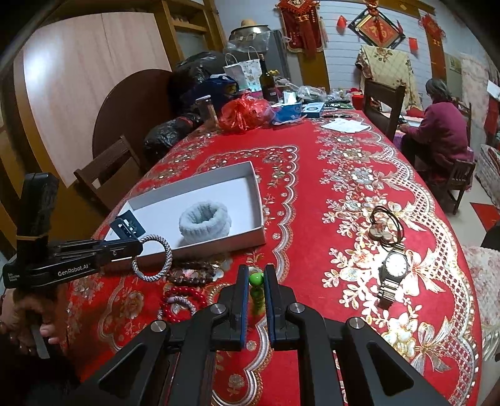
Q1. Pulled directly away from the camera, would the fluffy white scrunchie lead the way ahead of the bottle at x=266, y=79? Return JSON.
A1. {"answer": "no"}

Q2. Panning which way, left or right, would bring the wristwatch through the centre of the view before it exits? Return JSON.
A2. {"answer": "right"}

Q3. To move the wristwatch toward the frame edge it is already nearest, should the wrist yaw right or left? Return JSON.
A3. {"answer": "left"}

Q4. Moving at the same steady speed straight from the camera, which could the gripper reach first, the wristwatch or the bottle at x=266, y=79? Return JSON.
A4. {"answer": "the wristwatch"}

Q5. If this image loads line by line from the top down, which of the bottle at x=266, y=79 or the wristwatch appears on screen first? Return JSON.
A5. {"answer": "the bottle"}

